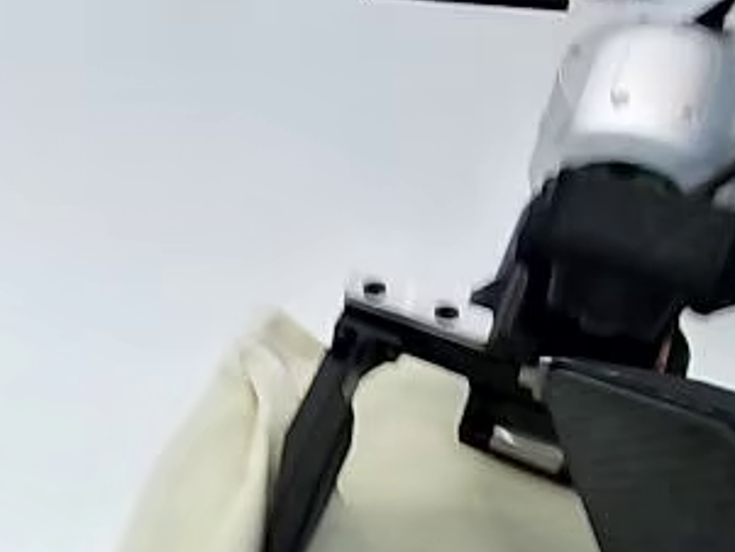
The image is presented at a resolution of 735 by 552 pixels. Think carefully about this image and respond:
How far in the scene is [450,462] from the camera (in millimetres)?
302

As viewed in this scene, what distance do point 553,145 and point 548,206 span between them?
0.121 ft

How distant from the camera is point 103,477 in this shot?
265mm

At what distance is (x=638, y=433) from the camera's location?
83 mm

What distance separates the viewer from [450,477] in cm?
29.5

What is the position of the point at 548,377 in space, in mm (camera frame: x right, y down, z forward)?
(24, 14, 103)

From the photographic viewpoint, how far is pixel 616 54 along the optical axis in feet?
0.898

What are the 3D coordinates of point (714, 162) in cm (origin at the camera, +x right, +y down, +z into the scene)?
(10.5, -3.3, 25.6)

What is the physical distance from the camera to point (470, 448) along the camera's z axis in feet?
1.015

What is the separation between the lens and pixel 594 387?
0.092 m

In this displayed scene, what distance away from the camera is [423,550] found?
10.30 inches

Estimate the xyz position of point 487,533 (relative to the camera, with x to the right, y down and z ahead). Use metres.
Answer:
(0.044, 0.095, 0.273)

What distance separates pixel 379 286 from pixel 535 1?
0.810 metres

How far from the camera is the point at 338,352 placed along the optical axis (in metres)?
0.247
